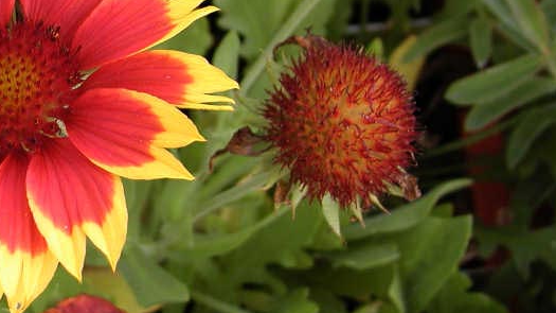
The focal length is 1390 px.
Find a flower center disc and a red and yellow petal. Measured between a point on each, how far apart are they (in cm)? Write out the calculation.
Flower center disc: at (7, 87), depth ≈ 24.1 cm
Red and yellow petal: at (17, 237), depth ≈ 22.1 cm
Gap in the image plane ≈ 2.4 cm
Depth gap = 24.1 − 22.1 = 2.0 cm
Distance = √(gap in the image plane² + depth gap²) = √(2.4² + 2.0²) = 3.1 cm
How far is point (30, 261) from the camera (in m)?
0.220
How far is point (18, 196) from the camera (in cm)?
22.7
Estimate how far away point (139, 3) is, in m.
0.232
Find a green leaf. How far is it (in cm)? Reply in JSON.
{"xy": [402, 213], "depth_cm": 31.1}
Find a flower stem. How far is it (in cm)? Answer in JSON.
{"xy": [301, 15], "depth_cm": 26.0}
